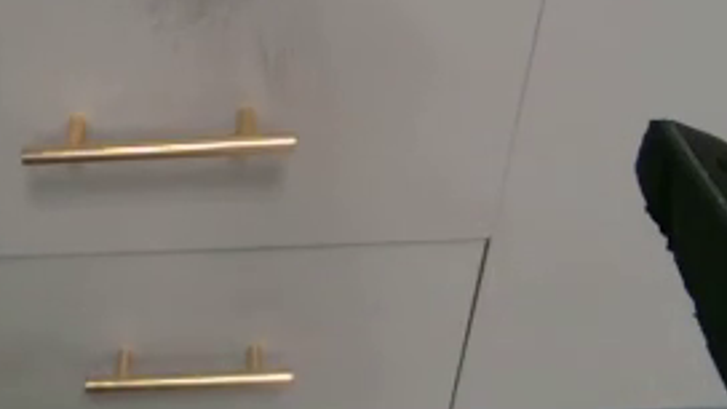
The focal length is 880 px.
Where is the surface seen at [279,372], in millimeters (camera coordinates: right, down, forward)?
(-65, 126, 654)

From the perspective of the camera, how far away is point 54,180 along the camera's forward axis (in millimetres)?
505

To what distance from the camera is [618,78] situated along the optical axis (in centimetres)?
51.3

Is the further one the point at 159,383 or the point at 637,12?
the point at 159,383

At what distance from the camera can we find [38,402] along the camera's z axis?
26.86 inches

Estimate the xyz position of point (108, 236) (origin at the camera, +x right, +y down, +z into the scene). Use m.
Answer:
(-0.166, 0.021, 0.548)

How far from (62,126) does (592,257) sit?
0.37 metres

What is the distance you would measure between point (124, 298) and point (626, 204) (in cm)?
34.2

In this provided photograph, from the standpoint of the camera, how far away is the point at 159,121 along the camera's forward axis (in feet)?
1.59

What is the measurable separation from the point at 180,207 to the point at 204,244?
0.04 metres

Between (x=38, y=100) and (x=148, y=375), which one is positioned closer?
(x=38, y=100)

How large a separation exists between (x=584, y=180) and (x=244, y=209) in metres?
0.21

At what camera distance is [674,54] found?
1.659 ft

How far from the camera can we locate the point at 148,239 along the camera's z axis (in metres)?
0.56

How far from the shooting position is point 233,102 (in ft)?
1.58

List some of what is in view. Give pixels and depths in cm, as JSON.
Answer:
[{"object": "drawers", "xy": [177, 20], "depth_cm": 43.8}]

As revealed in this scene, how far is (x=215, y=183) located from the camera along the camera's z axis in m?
0.53
